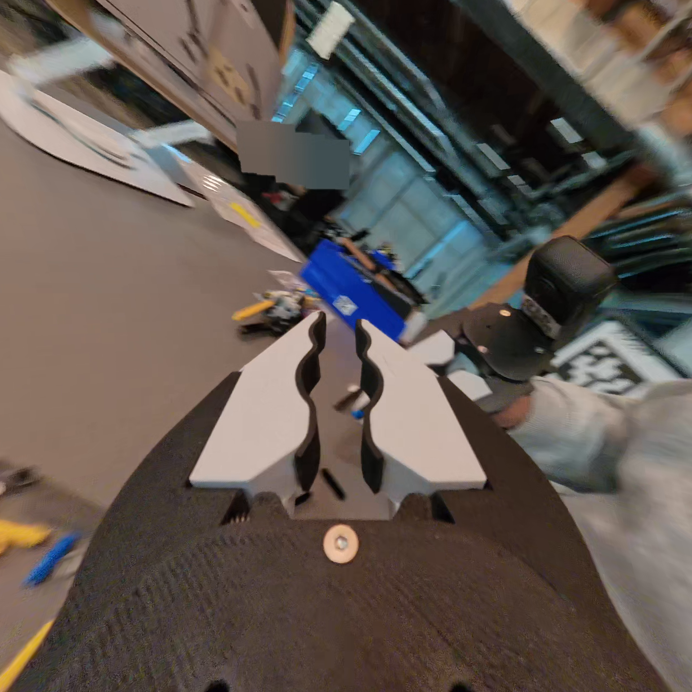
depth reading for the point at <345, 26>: 223.7 centimeters.
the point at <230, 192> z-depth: 77.9 centimeters.
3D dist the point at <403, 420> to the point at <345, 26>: 328.7 centimeters.
